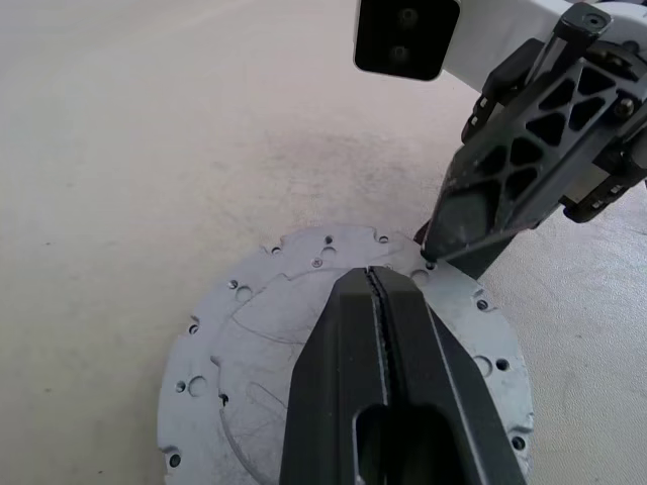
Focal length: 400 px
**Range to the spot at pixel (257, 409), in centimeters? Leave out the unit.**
9.5

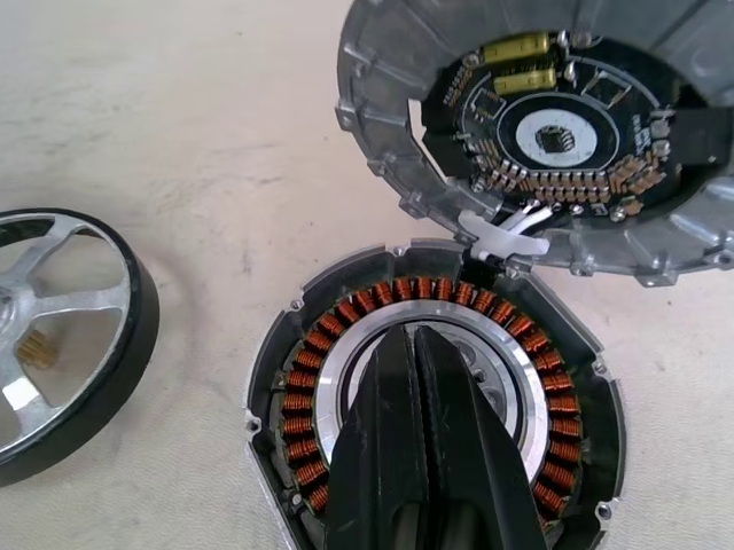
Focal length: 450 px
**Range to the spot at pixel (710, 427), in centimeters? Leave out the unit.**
13.0

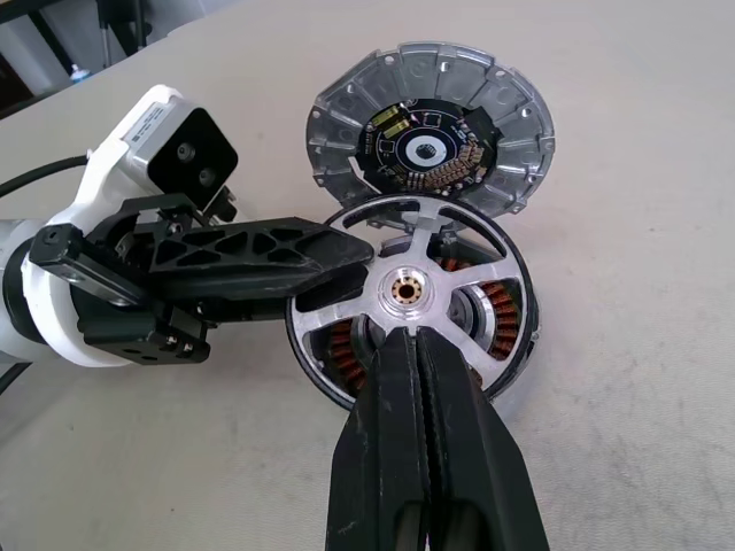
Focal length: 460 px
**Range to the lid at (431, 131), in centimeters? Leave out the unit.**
15.8

